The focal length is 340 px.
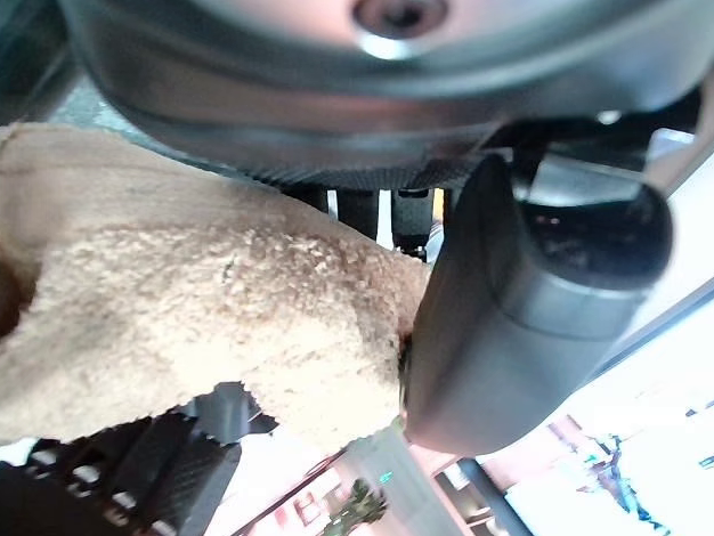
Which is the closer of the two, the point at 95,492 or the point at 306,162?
the point at 306,162

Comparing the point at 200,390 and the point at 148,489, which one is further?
the point at 148,489

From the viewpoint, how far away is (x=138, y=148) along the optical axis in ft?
0.317

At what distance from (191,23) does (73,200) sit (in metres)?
0.064

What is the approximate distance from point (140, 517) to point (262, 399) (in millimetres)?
93

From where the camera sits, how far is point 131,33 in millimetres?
48

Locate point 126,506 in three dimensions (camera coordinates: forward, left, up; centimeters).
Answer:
(12.8, 8.6, -8.9)

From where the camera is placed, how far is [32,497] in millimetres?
120

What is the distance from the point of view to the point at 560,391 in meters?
0.064

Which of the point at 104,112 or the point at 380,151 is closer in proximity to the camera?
the point at 380,151

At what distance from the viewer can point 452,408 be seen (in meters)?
0.077

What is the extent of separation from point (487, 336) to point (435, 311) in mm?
16

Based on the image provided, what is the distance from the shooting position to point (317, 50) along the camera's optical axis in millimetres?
48

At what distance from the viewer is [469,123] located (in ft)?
0.183

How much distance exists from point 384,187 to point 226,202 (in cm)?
3.9

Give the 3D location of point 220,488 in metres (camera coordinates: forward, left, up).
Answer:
(0.148, 0.059, -0.095)

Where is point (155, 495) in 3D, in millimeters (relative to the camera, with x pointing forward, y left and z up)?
(134, 79, -89)

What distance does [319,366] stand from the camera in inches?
3.19

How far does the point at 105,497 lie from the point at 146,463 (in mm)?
16

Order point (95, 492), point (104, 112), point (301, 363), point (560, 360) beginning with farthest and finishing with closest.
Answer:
point (104, 112)
point (95, 492)
point (301, 363)
point (560, 360)

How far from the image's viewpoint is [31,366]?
81mm

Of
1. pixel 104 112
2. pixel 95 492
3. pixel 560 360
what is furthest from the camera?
pixel 104 112

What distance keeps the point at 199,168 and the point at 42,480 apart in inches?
5.08
